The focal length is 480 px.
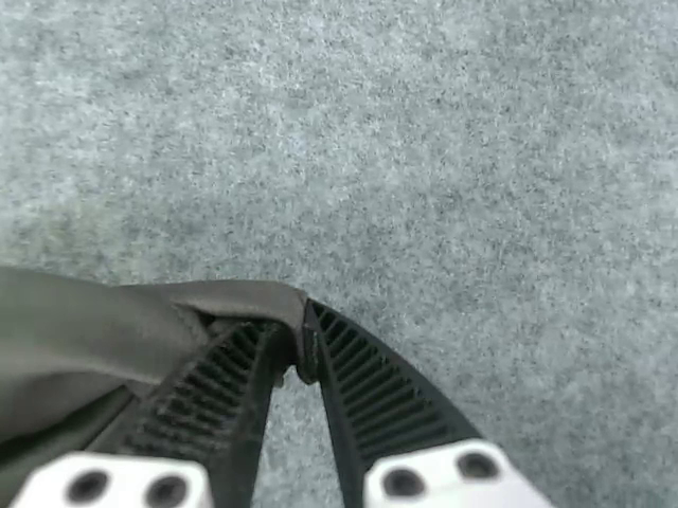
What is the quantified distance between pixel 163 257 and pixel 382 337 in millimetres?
76

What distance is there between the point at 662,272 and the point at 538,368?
0.192ft

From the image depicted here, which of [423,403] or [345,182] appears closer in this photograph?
[423,403]

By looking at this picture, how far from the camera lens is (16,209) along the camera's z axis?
6.08 inches

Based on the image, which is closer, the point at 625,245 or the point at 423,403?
the point at 423,403

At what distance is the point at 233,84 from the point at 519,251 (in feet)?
0.372

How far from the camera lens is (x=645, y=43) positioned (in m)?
0.179

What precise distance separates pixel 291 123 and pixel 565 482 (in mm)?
151

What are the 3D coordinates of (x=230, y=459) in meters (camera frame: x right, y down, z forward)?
(-0.018, 0.038, 0.086)

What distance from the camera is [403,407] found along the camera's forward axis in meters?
0.094

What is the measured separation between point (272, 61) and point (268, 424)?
0.121 m

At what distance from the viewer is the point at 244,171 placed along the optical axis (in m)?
0.161

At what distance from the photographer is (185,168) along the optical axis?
0.159 metres

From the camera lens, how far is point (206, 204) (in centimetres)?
15.8

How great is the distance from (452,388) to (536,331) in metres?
0.035

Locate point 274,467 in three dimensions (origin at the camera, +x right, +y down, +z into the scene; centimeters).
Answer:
(-1.8, 6.9, 15.2)

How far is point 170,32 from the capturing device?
0.163 meters

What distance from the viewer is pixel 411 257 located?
0.163 metres

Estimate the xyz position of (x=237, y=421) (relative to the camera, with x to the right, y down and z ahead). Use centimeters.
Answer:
(-1.8, 3.4, 9.4)

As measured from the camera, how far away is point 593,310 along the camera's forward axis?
16.8 cm

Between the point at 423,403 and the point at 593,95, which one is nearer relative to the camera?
the point at 423,403
